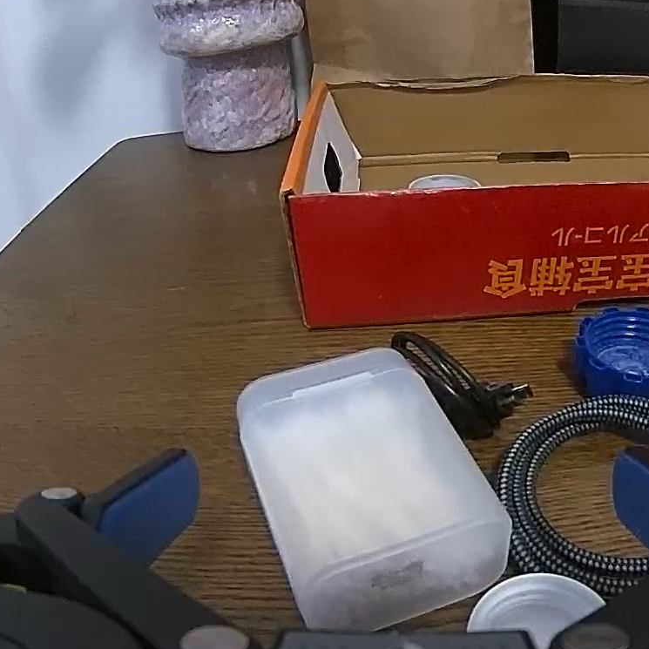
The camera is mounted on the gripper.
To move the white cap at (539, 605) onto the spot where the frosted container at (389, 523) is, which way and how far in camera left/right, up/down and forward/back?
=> left 42 mm, up 24 mm and forward 6 mm
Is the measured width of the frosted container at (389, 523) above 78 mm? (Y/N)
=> N
